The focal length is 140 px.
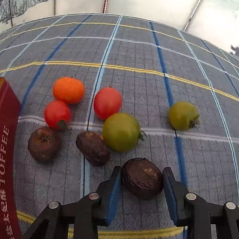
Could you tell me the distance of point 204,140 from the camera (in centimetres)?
15.4

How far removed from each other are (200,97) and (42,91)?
24.4 centimetres

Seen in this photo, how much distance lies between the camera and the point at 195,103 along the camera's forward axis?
7.41 inches

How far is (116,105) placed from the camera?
0.453 ft

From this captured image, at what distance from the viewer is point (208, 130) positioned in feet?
0.539

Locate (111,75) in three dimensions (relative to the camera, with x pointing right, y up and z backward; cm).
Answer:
(-1.2, 6.4, -19.4)

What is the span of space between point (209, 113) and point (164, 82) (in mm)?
88

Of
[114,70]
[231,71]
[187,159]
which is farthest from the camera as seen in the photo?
[231,71]

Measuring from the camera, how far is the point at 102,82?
0.603ft

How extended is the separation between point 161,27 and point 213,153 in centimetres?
42.0

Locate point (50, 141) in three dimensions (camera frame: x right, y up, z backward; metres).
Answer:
(-0.066, -0.018, -0.115)

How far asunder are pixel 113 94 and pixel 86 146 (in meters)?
0.059

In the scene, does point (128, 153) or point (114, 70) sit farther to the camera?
point (114, 70)

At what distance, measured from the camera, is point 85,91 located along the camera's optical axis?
173 millimetres

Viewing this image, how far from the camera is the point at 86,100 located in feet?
0.542

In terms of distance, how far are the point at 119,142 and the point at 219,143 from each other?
0.148 metres

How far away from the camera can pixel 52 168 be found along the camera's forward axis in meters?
0.118

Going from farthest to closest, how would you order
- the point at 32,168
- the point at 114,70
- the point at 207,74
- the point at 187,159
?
1. the point at 207,74
2. the point at 114,70
3. the point at 187,159
4. the point at 32,168

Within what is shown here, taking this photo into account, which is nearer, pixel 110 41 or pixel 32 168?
pixel 32 168

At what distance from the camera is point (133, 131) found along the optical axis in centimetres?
11.7

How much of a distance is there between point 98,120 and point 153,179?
87 millimetres

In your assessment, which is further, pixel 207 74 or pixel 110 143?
pixel 207 74

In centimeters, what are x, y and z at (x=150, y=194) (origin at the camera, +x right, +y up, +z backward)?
(2.3, -5.9, -9.3)
